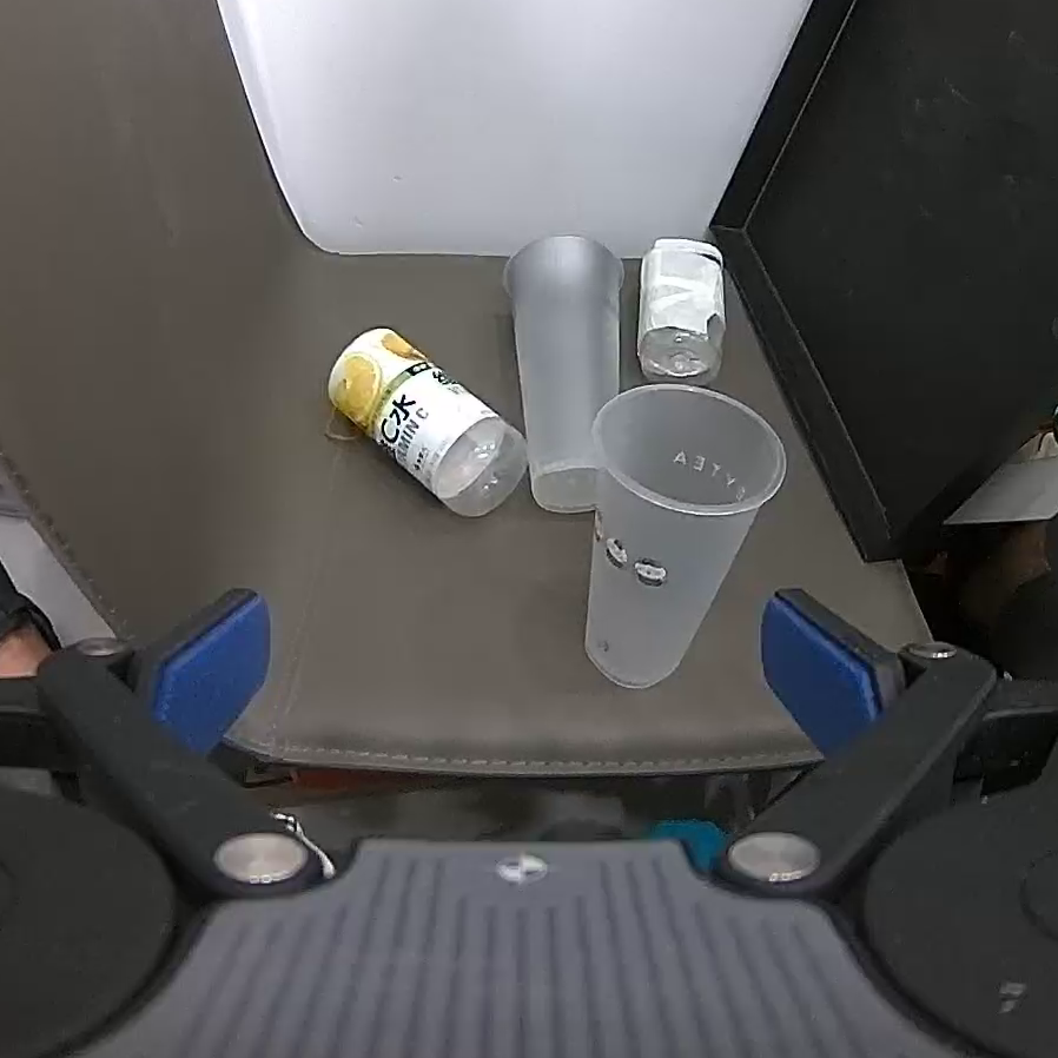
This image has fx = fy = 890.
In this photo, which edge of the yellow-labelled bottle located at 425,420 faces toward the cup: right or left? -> right
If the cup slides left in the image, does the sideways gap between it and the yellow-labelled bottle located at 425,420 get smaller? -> yes
